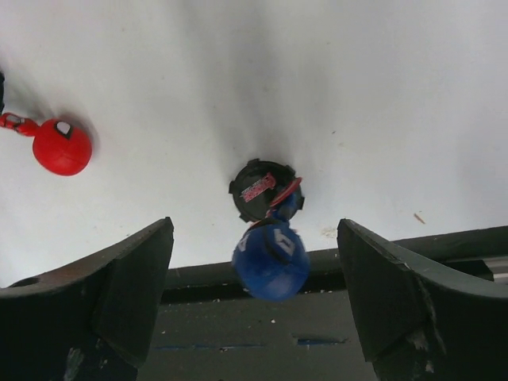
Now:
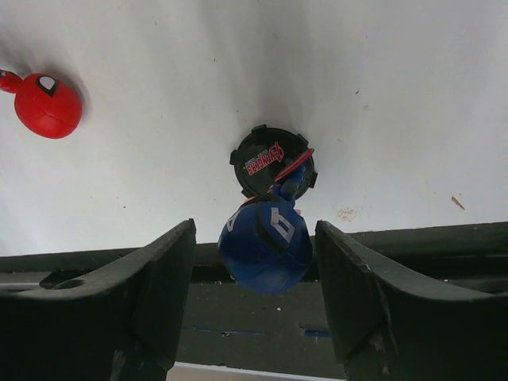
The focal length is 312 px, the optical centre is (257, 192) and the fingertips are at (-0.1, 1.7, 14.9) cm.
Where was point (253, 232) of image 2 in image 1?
[263, 249]
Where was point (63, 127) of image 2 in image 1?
[75, 165]
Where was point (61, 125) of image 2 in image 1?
[74, 164]
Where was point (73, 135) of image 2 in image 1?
[83, 172]
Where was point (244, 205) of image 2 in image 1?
[251, 229]
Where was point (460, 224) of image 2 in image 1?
[422, 236]
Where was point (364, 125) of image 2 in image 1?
[341, 158]
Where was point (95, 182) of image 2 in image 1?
[100, 213]
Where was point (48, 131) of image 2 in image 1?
[62, 169]
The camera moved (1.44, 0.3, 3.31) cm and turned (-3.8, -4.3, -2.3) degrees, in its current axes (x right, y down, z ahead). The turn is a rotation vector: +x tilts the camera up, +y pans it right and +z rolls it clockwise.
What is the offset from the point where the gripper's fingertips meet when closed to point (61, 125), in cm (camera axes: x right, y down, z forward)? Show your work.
In image 1: (74, 164)
Lens distortion: small
Corrected for the turn = (74, 164) rotated by (3.8, 4.3, 2.3) degrees = (104, 138)
Disparity in x = 104 − 61 = 43 px
Pixels from centre = 104 − 257 = -153 px
Depth = (focal length × move right − pixels from centre × move ahead) ÷ disparity = (312 × 1.44 − (-153) × 3.31) ÷ 43 = (449.28 − (-506.43)) ÷ 43 = 955.71 ÷ 43 = 22.2 cm
Right of the camera ≈ -14.2 cm
Down from the camera ≈ -4.8 cm
From the fingertips = (right, down, depth) − fingertips = (-14.2, -4.8, 22.2) − (-0.1, 1.7, 14.9) = (-14.1, -6.5, 7.3) cm
If I closed now, would that point be between the fingertips? no
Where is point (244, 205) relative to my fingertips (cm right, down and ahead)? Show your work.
In image 1: (251, 229)
Lens distortion: small
Corrected for the turn = (251, 229) rotated by (3.8, 4.3, 2.3) degrees = (273, 208)
Disparity in x = 273 − 244 = 29 px
Pixels from centre = 273 − 257 = 16 px
Depth = (focal length × move right − pixels from centre × move ahead) ÷ disparity = (312 × 1.44 − 16 × 3.31) ÷ 29 = (449.28 − 52.96) ÷ 29 = 396.32 ÷ 29 = 13.7 cm
Right of the camera = (x − centre x) × depth ÷ focal length = (244 − 257) × 13.7 ÷ 312 = -0.6 cm
Down from the camera = (y − centre y) × depth ÷ focal length = (205 − 192) × 13.7 ÷ 312 = 0.6 cm
From the fingertips = (right, down, depth) − fingertips = (-0.6, 0.6, 13.7) − (-0.1, 1.7, 14.9) = (-0.5, -1.1, -1.2) cm
If I closed now, would that point be between the fingertips? maybe
